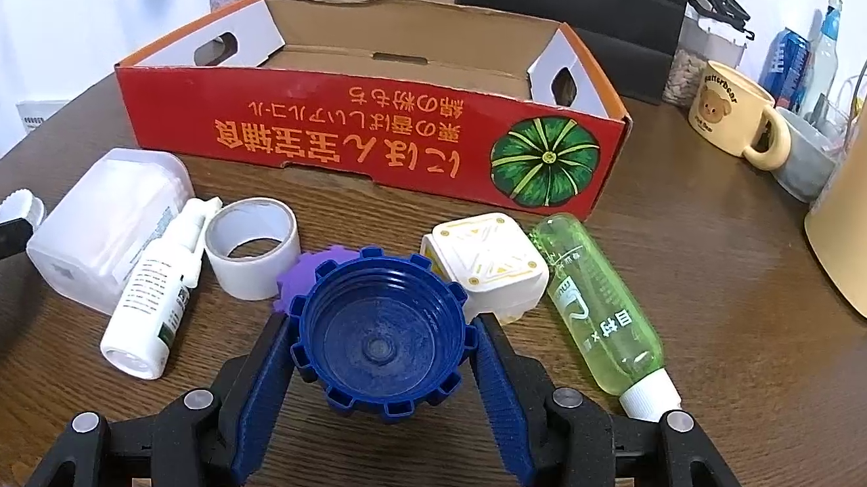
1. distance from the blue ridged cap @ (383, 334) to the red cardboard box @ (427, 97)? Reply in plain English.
The direct distance between the blue ridged cap @ (383, 334) and the red cardboard box @ (427, 97) works out to 122 mm.
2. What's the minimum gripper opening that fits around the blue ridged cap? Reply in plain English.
The real width of the blue ridged cap is roughly 50 mm.
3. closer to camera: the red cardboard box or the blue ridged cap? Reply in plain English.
Of the blue ridged cap and the red cardboard box, the one nearer the lens is the blue ridged cap.
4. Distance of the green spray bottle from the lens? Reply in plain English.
The green spray bottle has a depth from the camera of 134 mm.
